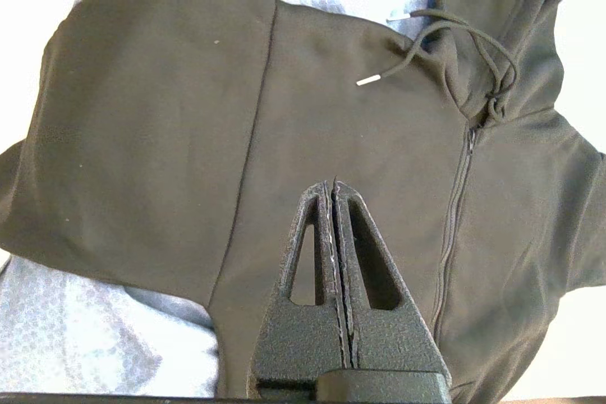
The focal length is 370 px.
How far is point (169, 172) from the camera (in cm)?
25.0
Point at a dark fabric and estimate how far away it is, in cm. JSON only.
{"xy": [191, 127], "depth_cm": 25.0}
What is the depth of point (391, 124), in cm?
33.4
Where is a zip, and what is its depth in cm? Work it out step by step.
Position in the image: (469, 139)
Endpoints: (433, 329), (471, 127)
Apparent size = √((471 − 433)² + (329 − 127)²) = 206 px
Physical size ≈ 23.1 cm
Depth = focal length × physical size / apparent size = 370 × 23.1 / 206 = 41.5 cm
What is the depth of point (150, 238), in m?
0.25
